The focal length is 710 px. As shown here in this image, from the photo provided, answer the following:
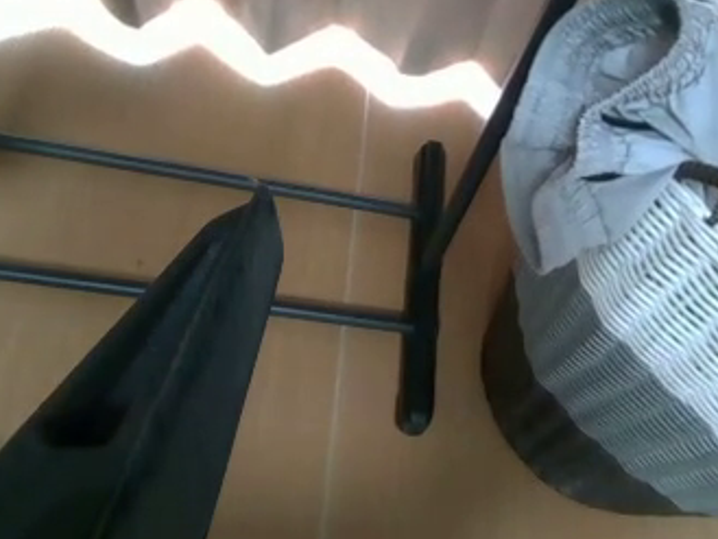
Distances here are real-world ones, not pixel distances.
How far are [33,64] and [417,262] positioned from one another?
463 mm

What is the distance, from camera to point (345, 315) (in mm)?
768

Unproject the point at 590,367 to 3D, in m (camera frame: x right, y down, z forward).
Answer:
(0.196, 0.084, 0.578)

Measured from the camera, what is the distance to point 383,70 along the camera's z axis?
905mm

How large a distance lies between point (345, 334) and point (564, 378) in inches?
9.78

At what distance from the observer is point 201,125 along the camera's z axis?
0.826 metres

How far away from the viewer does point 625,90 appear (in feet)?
1.272

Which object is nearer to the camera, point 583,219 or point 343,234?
point 583,219

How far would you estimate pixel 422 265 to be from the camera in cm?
79.9

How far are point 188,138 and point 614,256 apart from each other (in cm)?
51.0

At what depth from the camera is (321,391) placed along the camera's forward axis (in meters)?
0.741

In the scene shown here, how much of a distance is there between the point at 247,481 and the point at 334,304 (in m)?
0.196

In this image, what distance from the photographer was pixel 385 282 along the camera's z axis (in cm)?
79.5

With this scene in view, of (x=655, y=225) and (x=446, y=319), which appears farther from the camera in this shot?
(x=446, y=319)

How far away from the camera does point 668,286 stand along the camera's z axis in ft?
1.507

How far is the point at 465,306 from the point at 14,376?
0.451 meters

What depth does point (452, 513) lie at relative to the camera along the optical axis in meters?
0.720

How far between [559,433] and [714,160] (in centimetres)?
35.3

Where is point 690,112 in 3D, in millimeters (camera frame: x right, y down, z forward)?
(194, -92, 386)

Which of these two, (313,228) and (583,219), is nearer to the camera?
(583,219)

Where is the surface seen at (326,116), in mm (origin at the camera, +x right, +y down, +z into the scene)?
(-36, -182, 860)
